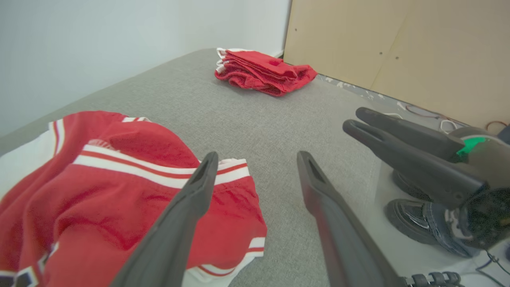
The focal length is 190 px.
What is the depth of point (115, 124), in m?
0.159
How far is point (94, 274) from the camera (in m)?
0.086
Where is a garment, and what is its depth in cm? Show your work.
Pixel: (252, 70)
Edges: (217, 62), (306, 83)
Span in pixels = √((306 − 217)² + (83 − 62)²) = 91 px
Actual span ≈ 18.1 cm
Depth = focal length × actual span ÷ span in pixels = 190 × 18.1 ÷ 91 = 37.8 cm
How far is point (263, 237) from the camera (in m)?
0.180
